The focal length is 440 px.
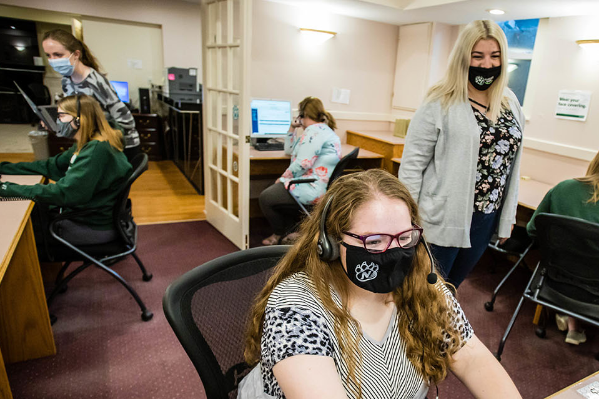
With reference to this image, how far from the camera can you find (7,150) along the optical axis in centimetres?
720

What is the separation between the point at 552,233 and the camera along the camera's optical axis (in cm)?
190

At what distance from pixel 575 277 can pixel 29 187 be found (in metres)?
2.64

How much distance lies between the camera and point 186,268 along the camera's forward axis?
3.22 metres

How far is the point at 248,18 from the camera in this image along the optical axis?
10.4ft

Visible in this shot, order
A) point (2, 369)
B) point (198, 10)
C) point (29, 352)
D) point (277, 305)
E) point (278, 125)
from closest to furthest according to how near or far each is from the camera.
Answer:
point (277, 305) → point (2, 369) → point (29, 352) → point (278, 125) → point (198, 10)

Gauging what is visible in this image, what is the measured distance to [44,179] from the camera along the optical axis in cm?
289

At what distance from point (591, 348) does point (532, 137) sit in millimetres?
1793

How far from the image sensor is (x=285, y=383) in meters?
0.83

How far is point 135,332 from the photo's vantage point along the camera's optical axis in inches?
96.9

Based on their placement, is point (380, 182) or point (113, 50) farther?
point (113, 50)

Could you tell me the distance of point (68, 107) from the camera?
8.37 feet

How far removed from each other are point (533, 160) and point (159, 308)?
9.81 ft

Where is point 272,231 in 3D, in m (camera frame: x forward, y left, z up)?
(3.99, 0.22, -0.29)

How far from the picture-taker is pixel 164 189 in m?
5.23

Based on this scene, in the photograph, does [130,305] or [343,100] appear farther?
[343,100]

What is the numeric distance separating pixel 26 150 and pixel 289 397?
7819 mm

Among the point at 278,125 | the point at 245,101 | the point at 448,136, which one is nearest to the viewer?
the point at 448,136

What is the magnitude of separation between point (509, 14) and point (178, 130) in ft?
13.9

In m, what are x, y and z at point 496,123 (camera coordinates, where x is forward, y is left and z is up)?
(1.81, -0.84, 0.33)

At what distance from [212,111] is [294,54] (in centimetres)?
104

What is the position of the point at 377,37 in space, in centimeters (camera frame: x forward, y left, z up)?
(470, -84, 169)

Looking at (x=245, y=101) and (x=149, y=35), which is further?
(x=149, y=35)
